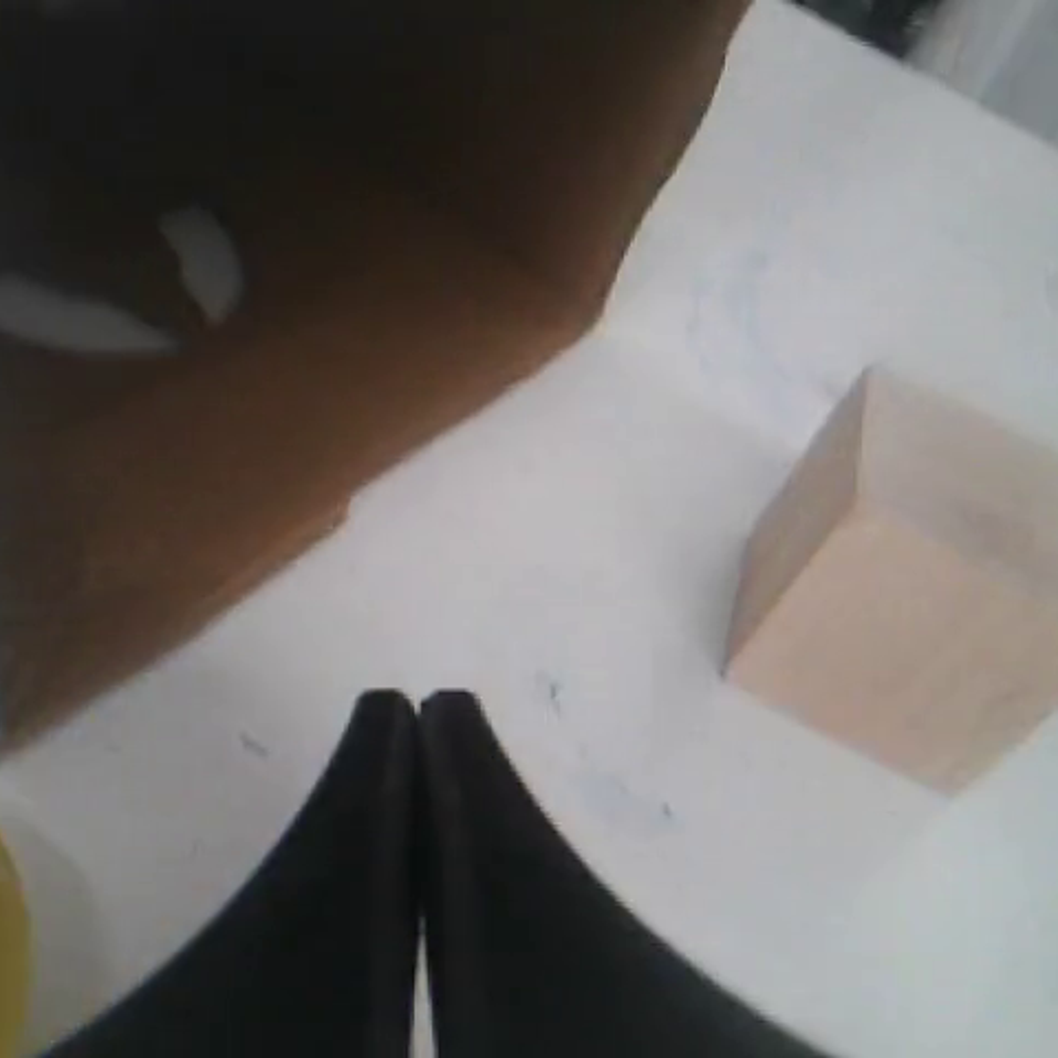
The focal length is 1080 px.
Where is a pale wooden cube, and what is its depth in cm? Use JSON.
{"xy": [920, 611], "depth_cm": 22.5}
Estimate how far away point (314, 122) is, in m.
0.379
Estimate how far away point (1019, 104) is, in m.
1.775
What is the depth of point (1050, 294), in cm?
46.6
